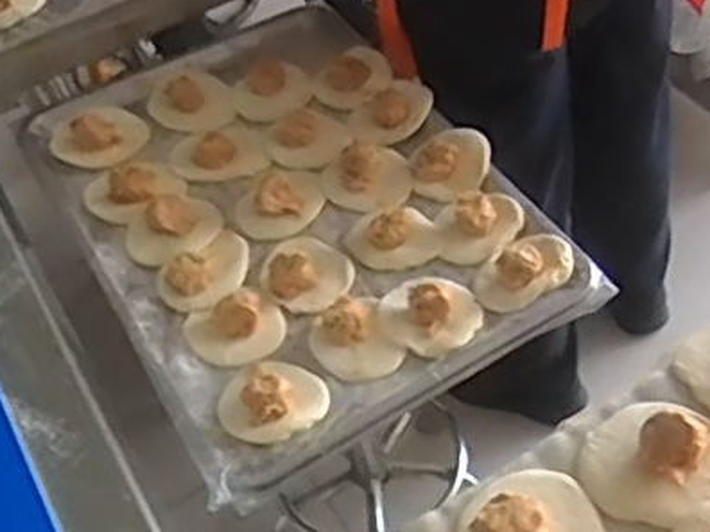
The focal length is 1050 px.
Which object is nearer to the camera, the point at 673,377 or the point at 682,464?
the point at 682,464

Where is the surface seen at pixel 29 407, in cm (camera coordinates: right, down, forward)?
(-22.9, 10.3, 80.0)

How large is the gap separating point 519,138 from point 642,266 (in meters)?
0.522

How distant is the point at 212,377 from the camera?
0.985 metres

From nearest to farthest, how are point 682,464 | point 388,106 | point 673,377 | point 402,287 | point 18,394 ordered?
point 682,464, point 673,377, point 18,394, point 402,287, point 388,106

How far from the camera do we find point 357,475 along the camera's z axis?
152.6 cm

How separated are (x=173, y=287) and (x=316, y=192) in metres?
0.185

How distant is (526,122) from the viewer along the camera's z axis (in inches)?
47.42

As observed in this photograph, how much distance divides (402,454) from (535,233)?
23.05 inches

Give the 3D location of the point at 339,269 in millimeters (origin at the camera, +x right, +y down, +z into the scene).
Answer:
(-13, 4, 1040)

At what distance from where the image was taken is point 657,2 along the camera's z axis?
1270 mm

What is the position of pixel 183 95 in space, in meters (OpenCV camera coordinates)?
(-0.190, -0.193, 1.262)

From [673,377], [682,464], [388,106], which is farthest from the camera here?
[388,106]

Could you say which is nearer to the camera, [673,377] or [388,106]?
[673,377]

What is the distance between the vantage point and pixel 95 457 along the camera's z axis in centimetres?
75.1

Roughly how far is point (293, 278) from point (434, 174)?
0.192 metres

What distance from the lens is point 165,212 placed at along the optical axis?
1112mm

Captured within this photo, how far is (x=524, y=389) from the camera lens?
1.660 metres

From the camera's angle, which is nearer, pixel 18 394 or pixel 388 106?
pixel 18 394

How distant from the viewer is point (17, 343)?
85.1 centimetres

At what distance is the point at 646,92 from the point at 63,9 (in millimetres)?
769

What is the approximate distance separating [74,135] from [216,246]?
23.5cm

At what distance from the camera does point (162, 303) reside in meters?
1.060
